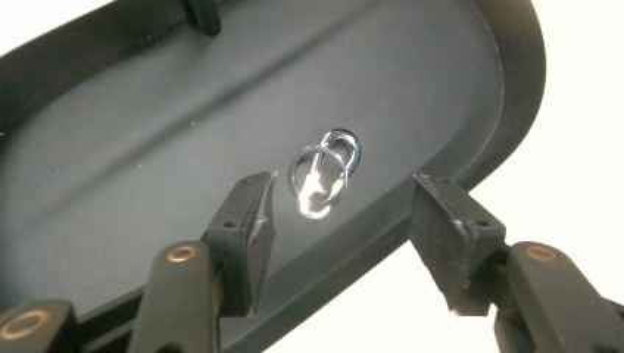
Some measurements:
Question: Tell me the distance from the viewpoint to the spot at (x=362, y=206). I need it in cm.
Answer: 16.5 centimetres

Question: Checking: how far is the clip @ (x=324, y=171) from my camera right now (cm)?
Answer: 16.4 centimetres

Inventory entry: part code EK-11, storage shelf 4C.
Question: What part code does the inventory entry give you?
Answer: The part code is EK-11.

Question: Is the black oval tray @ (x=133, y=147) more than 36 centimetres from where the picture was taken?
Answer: No

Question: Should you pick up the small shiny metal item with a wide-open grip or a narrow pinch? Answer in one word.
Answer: Pinch.

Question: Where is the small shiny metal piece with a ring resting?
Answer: On the dark flat surface inside the rim.

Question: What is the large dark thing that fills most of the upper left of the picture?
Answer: It is a black tray with rounded ends and a raised rim.

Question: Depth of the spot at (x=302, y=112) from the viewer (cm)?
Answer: 16.7 centimetres

